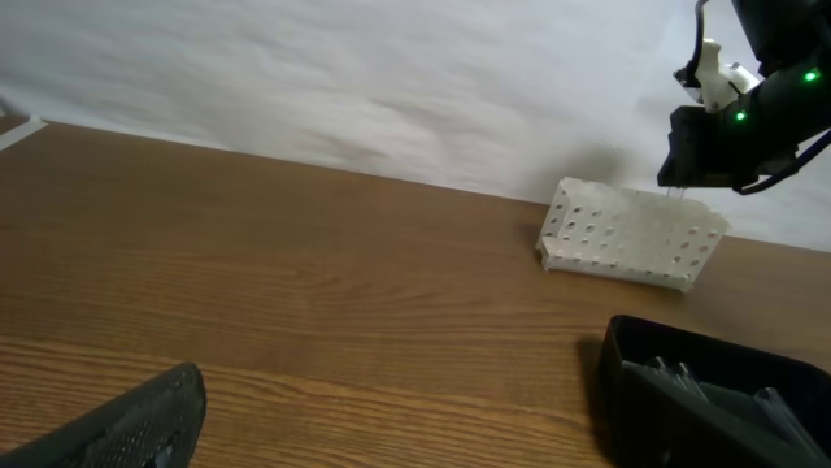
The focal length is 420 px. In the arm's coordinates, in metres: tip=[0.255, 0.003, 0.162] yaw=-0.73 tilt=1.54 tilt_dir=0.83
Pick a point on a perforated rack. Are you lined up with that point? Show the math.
Perforated rack: pixel (629, 234)
Where the gripper would land if it went straight down: below the picture
Error right in the picture ≈ 0.244 m
Error up in the picture ≈ 0.353 m
Picture right, in the arm's axes = (cos(yaw), sin(yaw)) = (cos(-0.73), sin(-0.73)) = (0.745, -0.667)
Picture up, in the arm's axes = (-sin(yaw), cos(yaw)) = (0.667, 0.745)
Move = error right × picture right + error up × picture up = 0.244 × (0.745, -0.667) + 0.353 × (0.667, 0.745) = (0.417, 0.100) m
New position = tip + move = (0.255, 0.003) + (0.417, 0.100) = (0.672, 0.103) m
Length of the move = √(0.417² + 0.100²) = 0.429 m
Lined up (within 0.02 m)? 0.429 ≥ 0.02, so no
